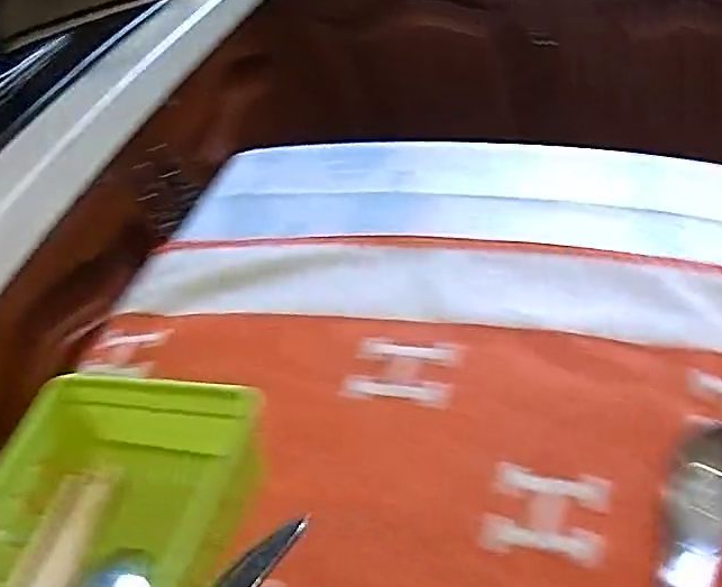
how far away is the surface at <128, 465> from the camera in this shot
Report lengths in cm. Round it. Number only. 33
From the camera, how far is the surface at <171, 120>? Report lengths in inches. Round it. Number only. 24
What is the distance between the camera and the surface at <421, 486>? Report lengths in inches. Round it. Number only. 12
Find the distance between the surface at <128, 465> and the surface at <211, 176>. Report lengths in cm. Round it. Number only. 42
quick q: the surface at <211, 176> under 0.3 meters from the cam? no
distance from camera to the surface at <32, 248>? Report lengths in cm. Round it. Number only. 42
